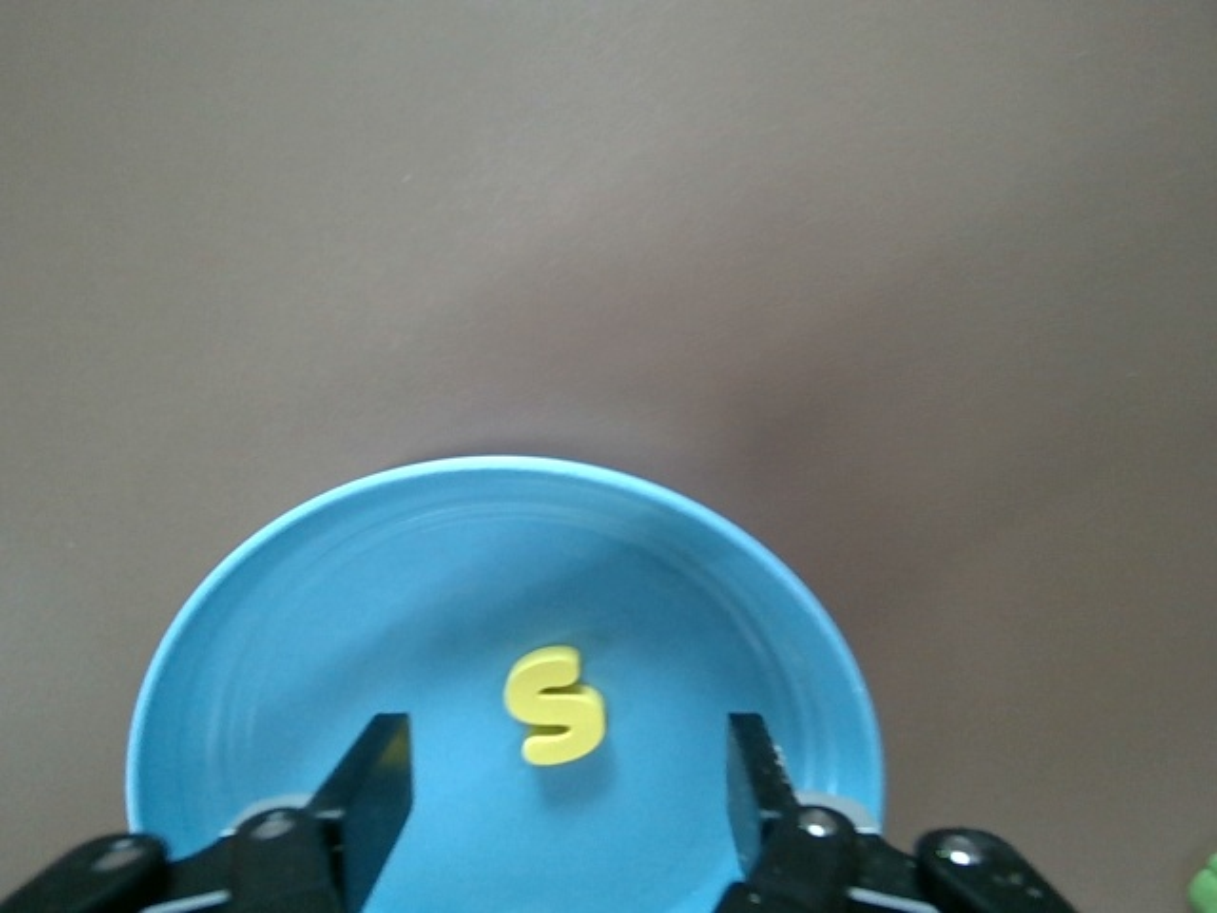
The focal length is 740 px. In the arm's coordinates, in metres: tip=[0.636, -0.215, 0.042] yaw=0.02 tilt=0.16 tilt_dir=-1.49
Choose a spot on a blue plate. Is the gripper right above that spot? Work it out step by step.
Blue plate: pixel (400, 590)
Spot straight below the gripper: (574, 667)
Offset right in the image ≈ -0.046 m
Offset up in the image ≈ 0.021 m
Image right, in the arm's axes = (cos(yaw), sin(yaw)) = (cos(0.02), sin(0.02)) = (1.000, 0.020)
Image up, in the arm's axes = (-sin(yaw), cos(yaw)) = (-0.020, 1.000)
Move = offset right × image right + offset up × image up = -0.046 × (1.000, 0.020) + 0.021 × (-0.020, 1.000) = (-0.046, 0.020) m
Target = tip + move = (0.636, -0.215) + (-0.046, 0.020) = (0.590, -0.195) m
Length of the move = √((-0.046)² + 0.020²) = 0.050 m
Lined up (within 0.02 m)? 0.050 ≥ 0.02, so no
